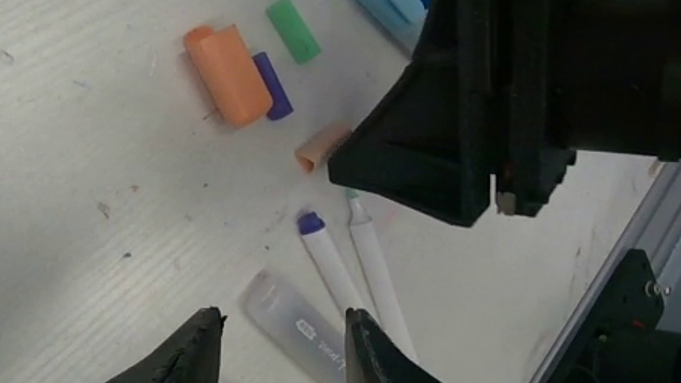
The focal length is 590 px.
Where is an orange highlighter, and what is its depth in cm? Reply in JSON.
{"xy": [220, 53], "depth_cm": 24.0}
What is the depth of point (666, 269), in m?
0.51
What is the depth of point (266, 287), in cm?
26.7
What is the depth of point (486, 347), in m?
0.37
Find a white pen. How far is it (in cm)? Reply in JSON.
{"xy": [363, 229], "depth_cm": 29.9}
